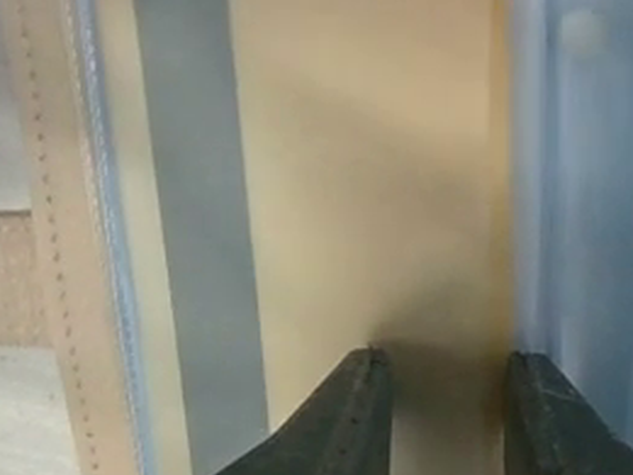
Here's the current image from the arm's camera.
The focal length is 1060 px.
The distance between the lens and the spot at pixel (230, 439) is 0.16 m.
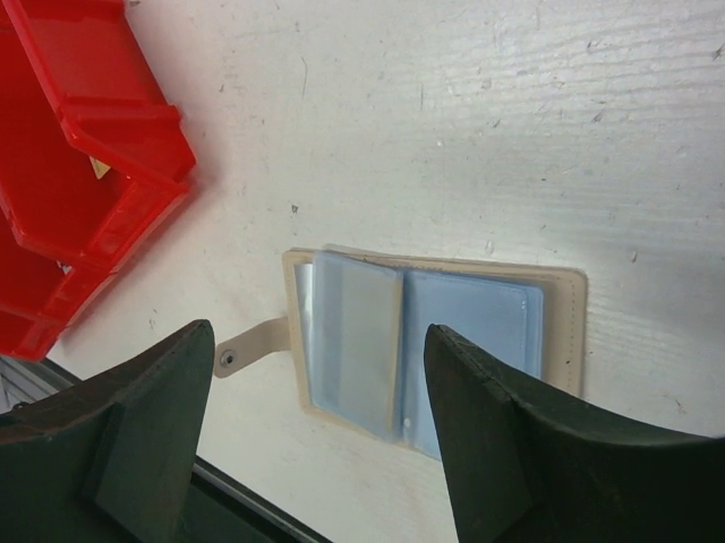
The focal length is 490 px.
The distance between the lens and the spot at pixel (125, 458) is 0.08 m.
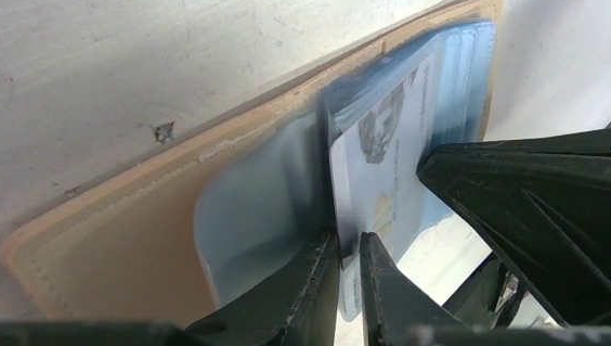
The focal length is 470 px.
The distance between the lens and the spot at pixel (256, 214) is 0.13 m.
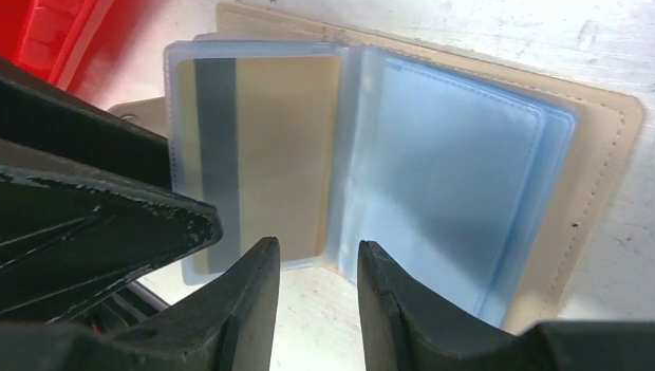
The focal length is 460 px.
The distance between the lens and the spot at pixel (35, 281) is 0.13 m.
